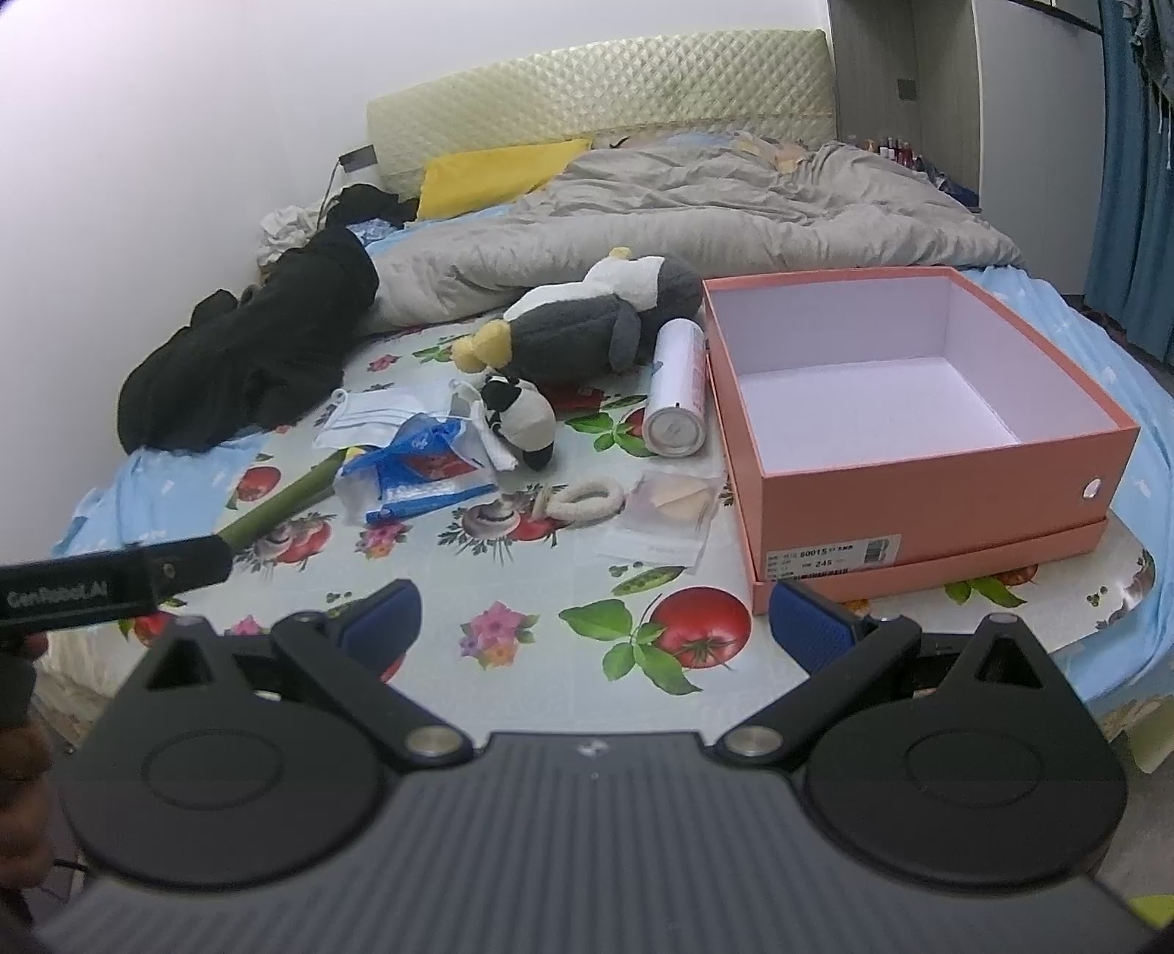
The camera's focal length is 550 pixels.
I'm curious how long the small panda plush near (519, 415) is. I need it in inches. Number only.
3.6
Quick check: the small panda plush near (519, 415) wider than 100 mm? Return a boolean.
False
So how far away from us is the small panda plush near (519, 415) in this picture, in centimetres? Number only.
49.9
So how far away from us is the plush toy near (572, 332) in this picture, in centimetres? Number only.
56.6
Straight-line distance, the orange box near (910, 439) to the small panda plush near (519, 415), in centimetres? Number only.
37.9
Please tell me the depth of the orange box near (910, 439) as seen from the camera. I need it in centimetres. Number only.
46.9
